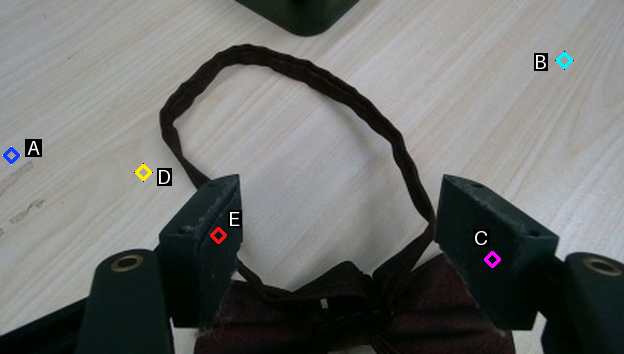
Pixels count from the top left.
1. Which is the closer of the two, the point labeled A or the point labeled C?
The point labeled C is closer to the camera.
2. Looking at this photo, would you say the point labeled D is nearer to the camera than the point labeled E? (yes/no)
no
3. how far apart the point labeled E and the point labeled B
approx 22 cm
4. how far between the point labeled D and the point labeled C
Just about 17 cm.
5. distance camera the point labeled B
About 19 cm from the camera.
